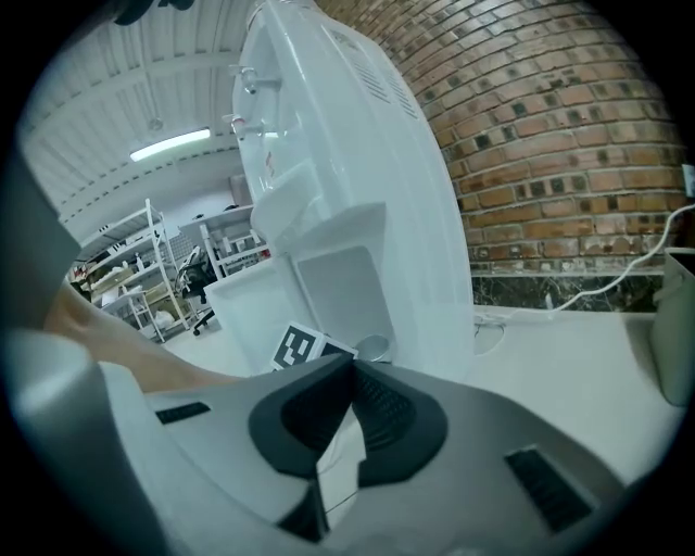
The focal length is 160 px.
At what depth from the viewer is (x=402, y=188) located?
0.155m

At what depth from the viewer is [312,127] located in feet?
0.366

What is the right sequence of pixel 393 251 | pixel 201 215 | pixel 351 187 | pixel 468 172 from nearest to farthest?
pixel 351 187 < pixel 393 251 < pixel 468 172 < pixel 201 215

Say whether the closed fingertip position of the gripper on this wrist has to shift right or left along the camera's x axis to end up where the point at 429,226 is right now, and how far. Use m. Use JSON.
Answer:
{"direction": "right", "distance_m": 0.107}

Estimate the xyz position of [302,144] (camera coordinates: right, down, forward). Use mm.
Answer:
(-47, -131, 134)

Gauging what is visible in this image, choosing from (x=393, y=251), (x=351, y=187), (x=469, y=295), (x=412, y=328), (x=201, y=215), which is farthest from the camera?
(x=201, y=215)

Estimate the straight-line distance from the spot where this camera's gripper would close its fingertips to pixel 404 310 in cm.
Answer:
9.4

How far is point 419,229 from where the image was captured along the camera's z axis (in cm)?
17.4

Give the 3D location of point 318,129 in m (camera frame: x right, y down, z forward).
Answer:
(-0.026, -0.123, 0.108)

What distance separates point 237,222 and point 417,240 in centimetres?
105.5

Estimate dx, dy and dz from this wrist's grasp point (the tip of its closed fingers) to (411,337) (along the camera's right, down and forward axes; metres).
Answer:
(0.081, 0.019, 0.076)

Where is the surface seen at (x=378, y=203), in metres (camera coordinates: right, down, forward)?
(0.025, -0.063, 0.133)

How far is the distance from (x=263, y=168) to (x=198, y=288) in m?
1.674

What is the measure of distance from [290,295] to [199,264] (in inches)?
63.76

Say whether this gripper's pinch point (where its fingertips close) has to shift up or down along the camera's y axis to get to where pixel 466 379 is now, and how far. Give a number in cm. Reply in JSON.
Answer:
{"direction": "down", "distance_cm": 18.9}

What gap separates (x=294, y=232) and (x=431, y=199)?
18.3 centimetres

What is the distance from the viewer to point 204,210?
2.745 meters

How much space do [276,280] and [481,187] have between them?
0.660 m

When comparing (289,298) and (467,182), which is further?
(467,182)

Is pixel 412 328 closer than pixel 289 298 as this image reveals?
Yes

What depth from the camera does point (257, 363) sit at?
43.8 centimetres

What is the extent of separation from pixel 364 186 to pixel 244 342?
51.4 cm

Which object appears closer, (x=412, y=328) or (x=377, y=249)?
(x=377, y=249)

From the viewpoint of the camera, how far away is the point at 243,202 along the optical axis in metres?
3.039

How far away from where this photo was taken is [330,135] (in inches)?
4.21

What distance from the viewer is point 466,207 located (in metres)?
0.461

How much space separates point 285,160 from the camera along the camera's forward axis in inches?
8.01
